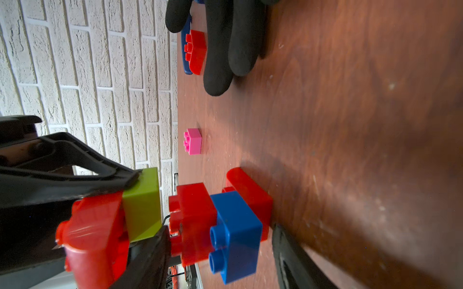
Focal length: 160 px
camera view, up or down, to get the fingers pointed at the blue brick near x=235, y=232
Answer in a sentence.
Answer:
Camera frame says up.
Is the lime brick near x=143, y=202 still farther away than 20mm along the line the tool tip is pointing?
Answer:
no
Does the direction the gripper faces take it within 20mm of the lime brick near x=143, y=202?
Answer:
no
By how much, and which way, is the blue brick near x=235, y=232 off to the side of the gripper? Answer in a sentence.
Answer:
My estimate is 5mm right.
